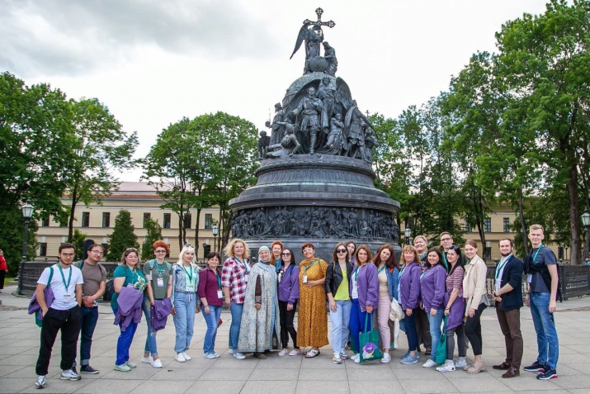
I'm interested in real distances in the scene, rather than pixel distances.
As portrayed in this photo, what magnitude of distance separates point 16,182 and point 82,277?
2537cm

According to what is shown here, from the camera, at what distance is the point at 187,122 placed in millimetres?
40188

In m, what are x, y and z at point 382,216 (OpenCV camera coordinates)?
(3.10, 0.70, 17.83)

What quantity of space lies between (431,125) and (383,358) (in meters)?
36.4

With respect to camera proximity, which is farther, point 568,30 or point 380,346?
point 568,30

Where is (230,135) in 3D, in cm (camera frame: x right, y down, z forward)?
(-492, -467, 3853)

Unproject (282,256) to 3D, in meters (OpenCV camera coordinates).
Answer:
(-0.20, 0.97, 8.23)

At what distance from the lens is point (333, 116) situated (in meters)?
18.8

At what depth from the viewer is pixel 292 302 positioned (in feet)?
26.4

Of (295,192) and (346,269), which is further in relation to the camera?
(295,192)

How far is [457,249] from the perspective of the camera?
23.3ft

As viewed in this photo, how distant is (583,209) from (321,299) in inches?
1188

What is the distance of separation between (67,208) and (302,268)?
29996 millimetres

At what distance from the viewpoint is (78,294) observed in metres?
6.44

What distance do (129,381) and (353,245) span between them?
13.2 ft

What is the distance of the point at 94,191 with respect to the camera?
38625mm

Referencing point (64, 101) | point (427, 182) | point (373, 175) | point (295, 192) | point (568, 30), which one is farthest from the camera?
point (427, 182)

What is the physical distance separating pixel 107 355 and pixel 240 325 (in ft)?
7.21

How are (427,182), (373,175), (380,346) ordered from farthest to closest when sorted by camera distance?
1. (427,182)
2. (373,175)
3. (380,346)

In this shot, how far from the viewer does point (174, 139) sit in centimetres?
3772

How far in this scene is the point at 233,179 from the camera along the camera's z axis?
3784 cm

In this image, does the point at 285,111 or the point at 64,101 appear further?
the point at 64,101

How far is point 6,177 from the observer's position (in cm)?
2792
